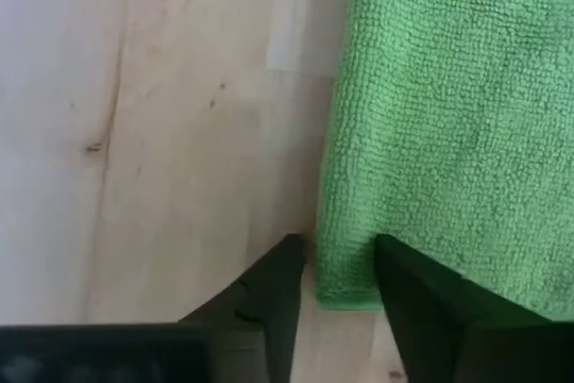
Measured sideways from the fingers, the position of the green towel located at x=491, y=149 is 40 mm to the right.
